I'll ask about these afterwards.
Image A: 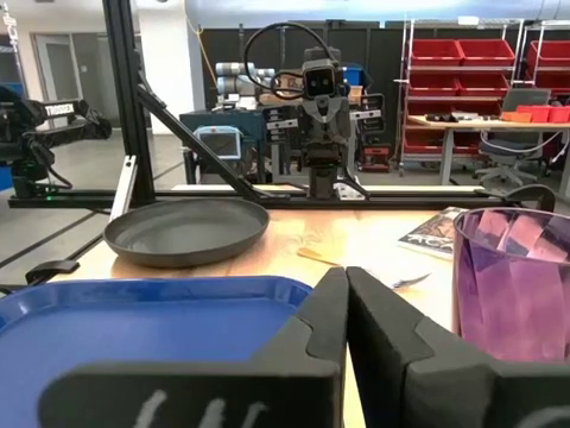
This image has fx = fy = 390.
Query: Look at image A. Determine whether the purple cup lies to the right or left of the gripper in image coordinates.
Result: right
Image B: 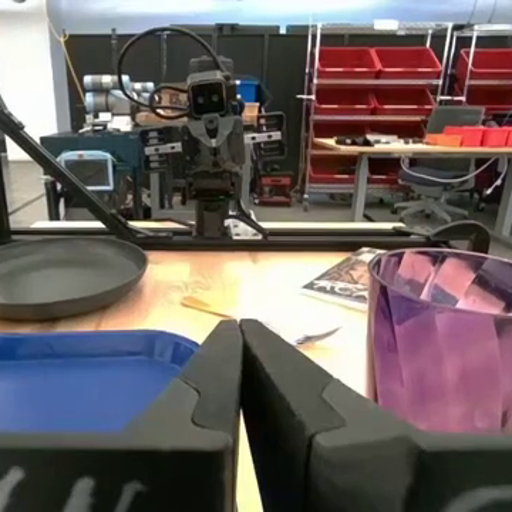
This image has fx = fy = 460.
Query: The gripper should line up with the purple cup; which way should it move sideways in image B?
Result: right
